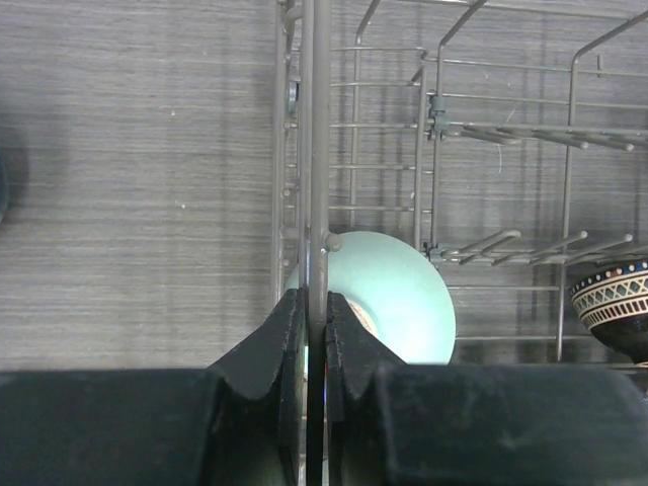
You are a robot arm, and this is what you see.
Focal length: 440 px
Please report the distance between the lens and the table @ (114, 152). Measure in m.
About 0.334 metres
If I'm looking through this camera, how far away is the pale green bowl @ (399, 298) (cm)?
About 24.5 centimetres
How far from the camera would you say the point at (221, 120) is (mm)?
About 343 millimetres
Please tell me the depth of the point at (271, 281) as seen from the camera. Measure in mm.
About 345 millimetres
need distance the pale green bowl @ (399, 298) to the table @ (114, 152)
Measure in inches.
About 9.6 inches
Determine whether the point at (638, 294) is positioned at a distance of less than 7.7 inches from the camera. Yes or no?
No
